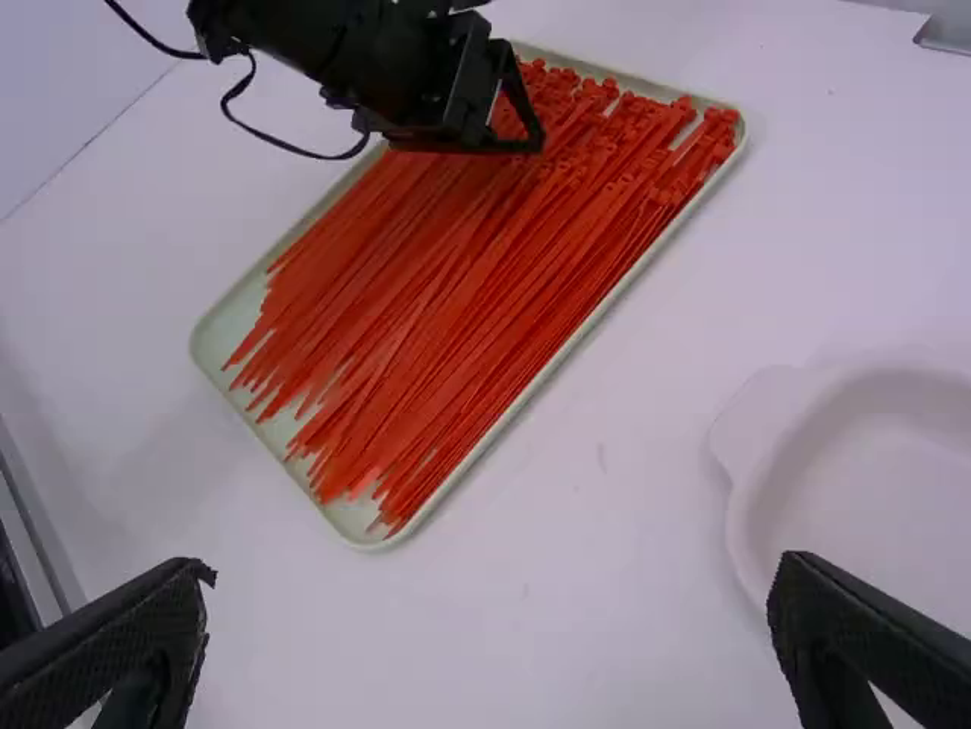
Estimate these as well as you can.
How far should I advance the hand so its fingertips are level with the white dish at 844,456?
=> 16.9 cm
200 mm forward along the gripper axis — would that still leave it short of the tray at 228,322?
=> Yes
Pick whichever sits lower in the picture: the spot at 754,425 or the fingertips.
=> The fingertips
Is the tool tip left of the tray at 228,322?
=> No
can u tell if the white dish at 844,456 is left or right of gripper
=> Right
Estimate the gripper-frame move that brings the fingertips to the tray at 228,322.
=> 20.4 cm left, 9.4 cm down, 36.0 cm forward
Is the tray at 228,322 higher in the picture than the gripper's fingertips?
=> Yes
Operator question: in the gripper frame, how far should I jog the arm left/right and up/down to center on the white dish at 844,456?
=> 17.1 cm right, 8.8 cm down
